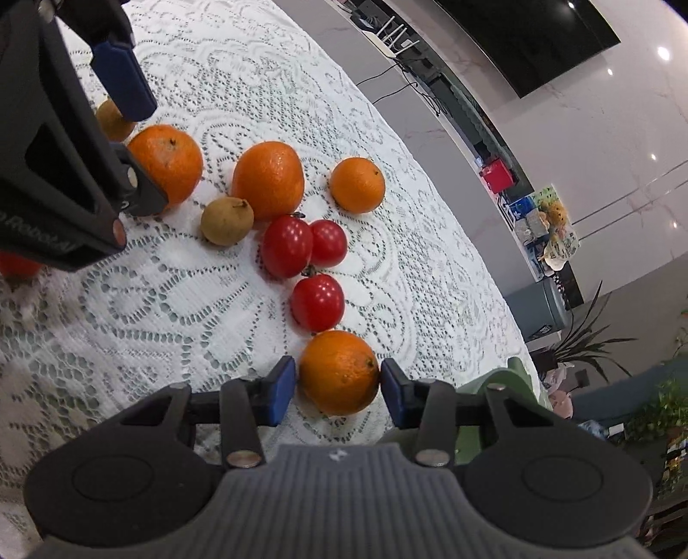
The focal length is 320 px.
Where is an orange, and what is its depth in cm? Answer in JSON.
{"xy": [338, 365], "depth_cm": 14.0}
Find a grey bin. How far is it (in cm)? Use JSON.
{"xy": [538, 307], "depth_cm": 120.9}
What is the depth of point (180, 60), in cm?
18.8
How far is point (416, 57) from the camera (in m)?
1.279
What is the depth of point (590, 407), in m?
1.713
